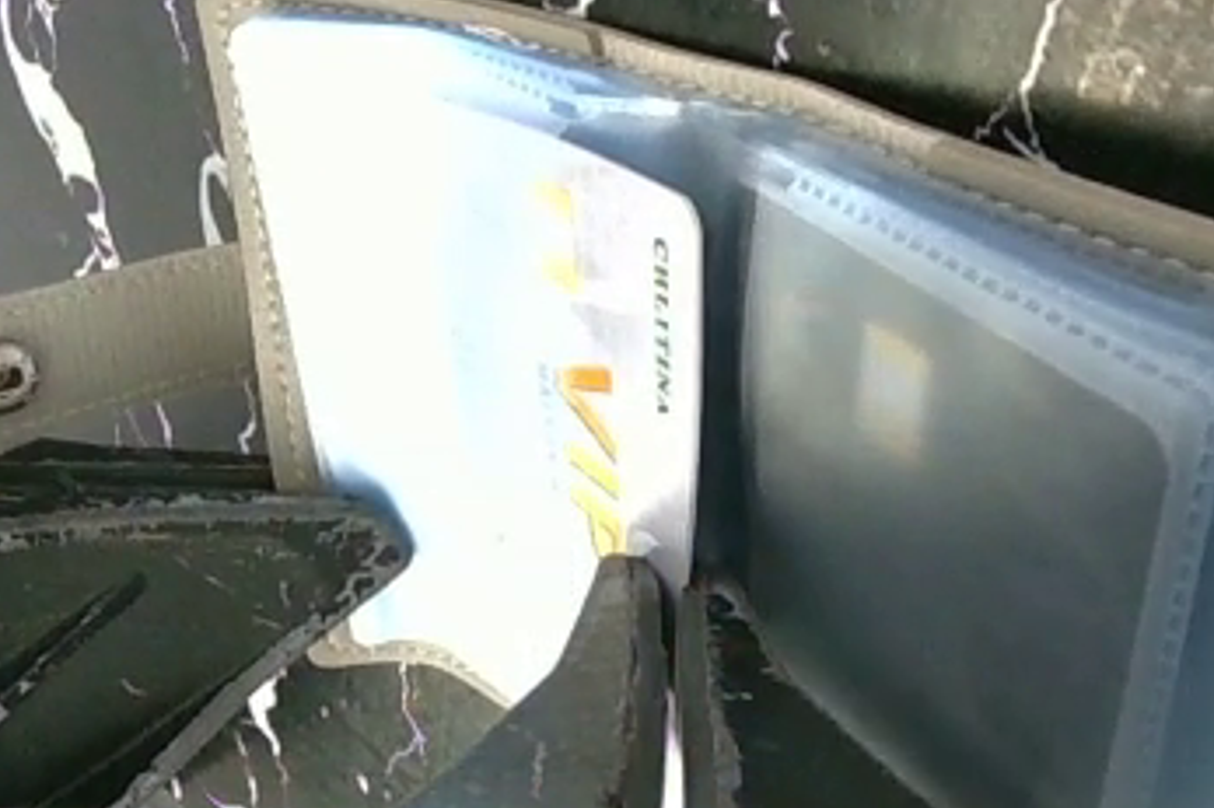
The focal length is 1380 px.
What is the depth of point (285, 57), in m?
0.159
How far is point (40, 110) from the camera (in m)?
0.230
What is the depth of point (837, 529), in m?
0.130
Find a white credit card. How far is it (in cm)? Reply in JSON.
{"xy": [491, 292], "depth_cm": 15.7}
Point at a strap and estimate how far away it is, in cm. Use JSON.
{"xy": [19, 369], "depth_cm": 17.5}
